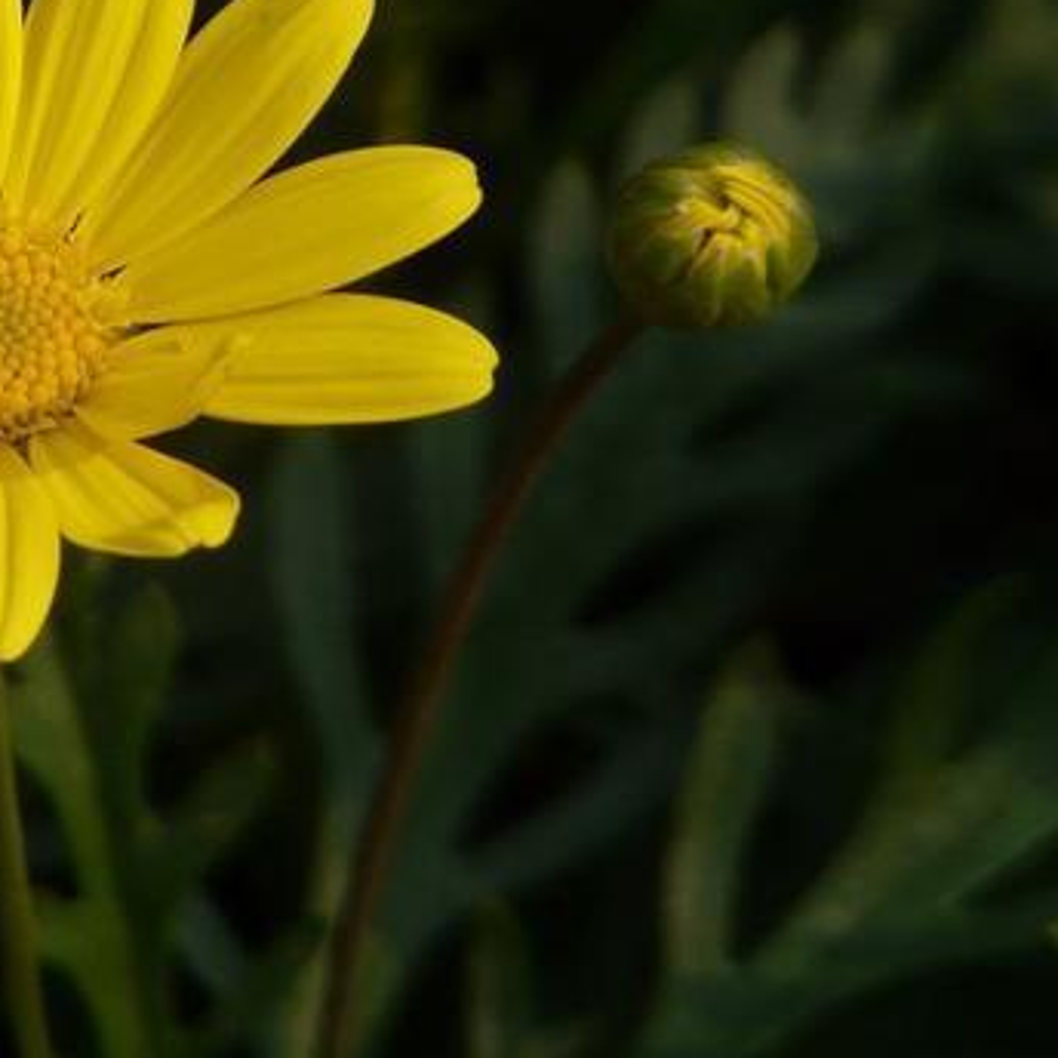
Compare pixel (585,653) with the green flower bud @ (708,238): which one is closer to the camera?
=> green flower bud @ (708,238)
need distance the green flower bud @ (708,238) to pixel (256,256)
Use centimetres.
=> 2.7
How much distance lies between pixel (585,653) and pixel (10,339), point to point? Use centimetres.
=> 7.8
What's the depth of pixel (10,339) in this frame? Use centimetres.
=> 24.9
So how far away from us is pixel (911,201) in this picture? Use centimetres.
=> 33.2
